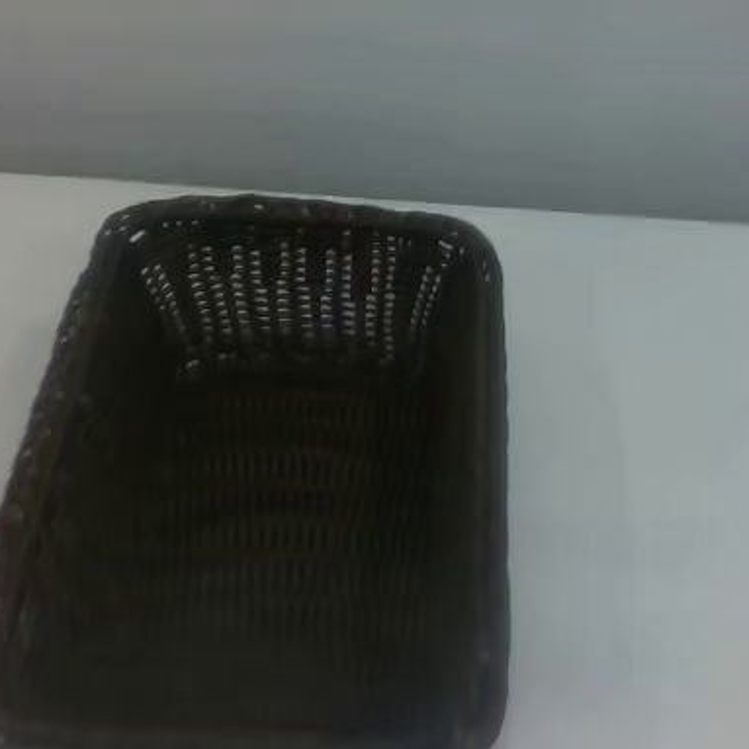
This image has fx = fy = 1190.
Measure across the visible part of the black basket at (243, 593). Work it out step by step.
Real size ≈ 19.9 cm
Edges: (4, 495), (505, 495)
Size in pixels = 505 − 4 = 501 px
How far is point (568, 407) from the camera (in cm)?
66.3
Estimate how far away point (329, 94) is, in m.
0.775
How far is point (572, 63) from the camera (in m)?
0.757
